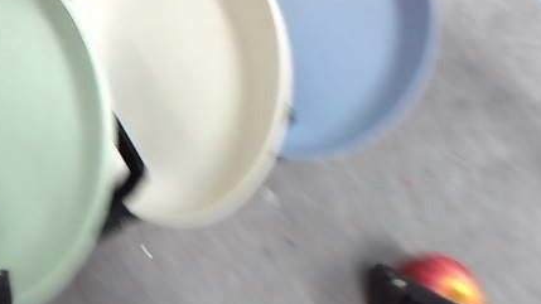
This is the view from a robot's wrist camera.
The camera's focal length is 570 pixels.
Q: Right or left: which way to slide the gripper toward the apple?
A: right
Q: Along the viewing direction, how far away is the apple?
A: around 44.4 cm
